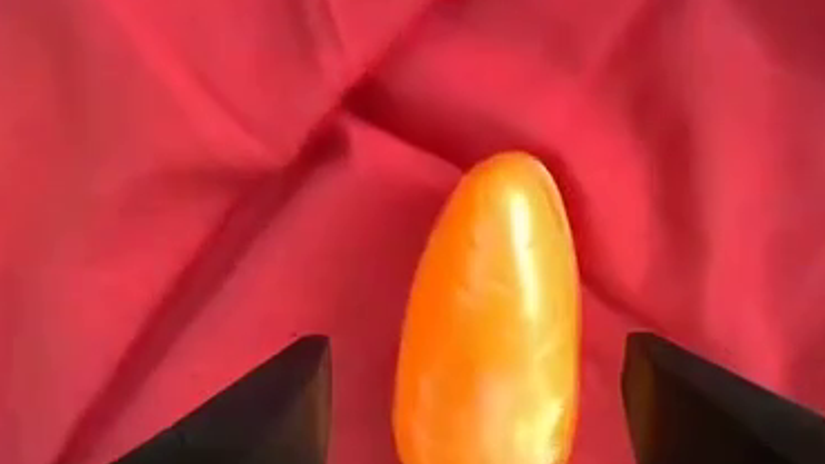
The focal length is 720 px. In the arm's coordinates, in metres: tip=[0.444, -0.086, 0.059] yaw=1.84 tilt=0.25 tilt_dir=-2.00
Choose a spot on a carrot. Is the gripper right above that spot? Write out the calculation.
Carrot: pixel (484, 387)
Going straight down, the gripper lands at: (502, 308)
Error right in the picture ≈ -0.003 m
Error up in the picture ≈ -0.016 m
Picture right, in the arm's axes = (cos(yaw), sin(yaw)) = (cos(1.84), sin(1.84)) = (-0.266, 0.964)
Picture up, in the arm's axes = (-sin(yaw), cos(yaw)) = (-0.964, -0.266)
Move = error right · picture right + error up · picture up = -0.003 · (-0.266, 0.964) + (-0.016) · (-0.964, -0.266) = (0.016, 0.001) m
Goal = tip + move = (0.444, -0.086) + (0.016, 0.001) = (0.460, -0.085) m
Distance to move = √(0.016² + 0.001²) = 0.016 m
Lined up (within 0.02 m)? 0.016 < 0.02, so yes
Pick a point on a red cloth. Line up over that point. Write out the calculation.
Red cloth: pixel (212, 34)
Going straight down, the gripper lands at: (502, 308)
Error right in the picture ≈ -0.063 m
Error up in the picture ≈ 0.051 m
Picture right, in the arm's axes = (cos(yaw), sin(yaw)) = (cos(1.84), sin(1.84)) = (-0.266, 0.964)
Picture up, in the arm's axes = (-sin(yaw), cos(yaw)) = (-0.964, -0.266)
Move = error right · picture right + error up · picture up = -0.063 · (-0.266, 0.964) + 0.051 · (-0.964, -0.266) = (-0.032, -0.074) m
Goal = tip + move = (0.444, -0.086) + (-0.032, -0.074) = (0.412, -0.160) m
Distance to move = √((-0.032)² + (-0.074)²) = 0.081 m
Already lined up (within 0.02 m)? 0.081 ≥ 0.02, so no
